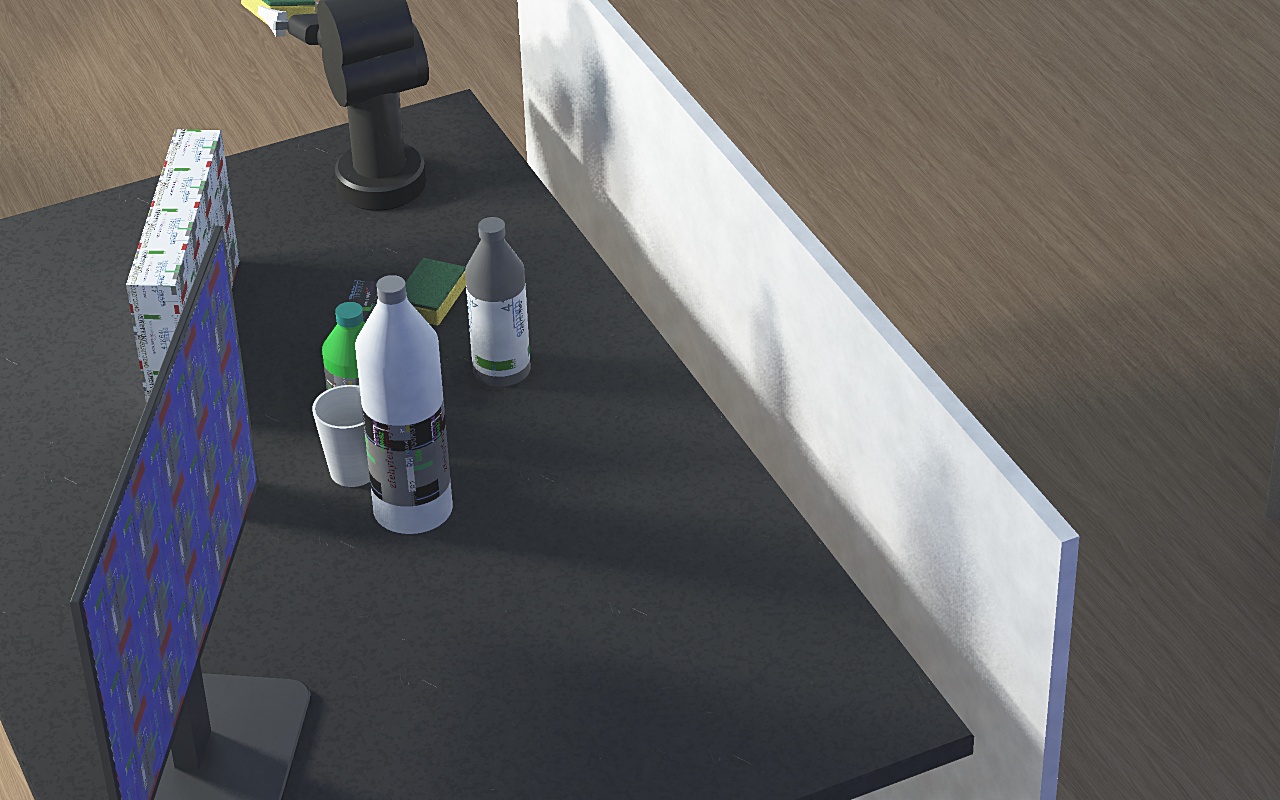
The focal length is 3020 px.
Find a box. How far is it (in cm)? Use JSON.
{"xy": [178, 241], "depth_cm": 341.6}
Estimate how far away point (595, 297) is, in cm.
363.6
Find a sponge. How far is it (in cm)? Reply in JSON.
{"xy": [435, 288], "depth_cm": 361.0}
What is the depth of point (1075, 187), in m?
4.894
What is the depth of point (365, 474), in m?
3.372
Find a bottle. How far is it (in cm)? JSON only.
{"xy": [497, 309], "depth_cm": 343.8}
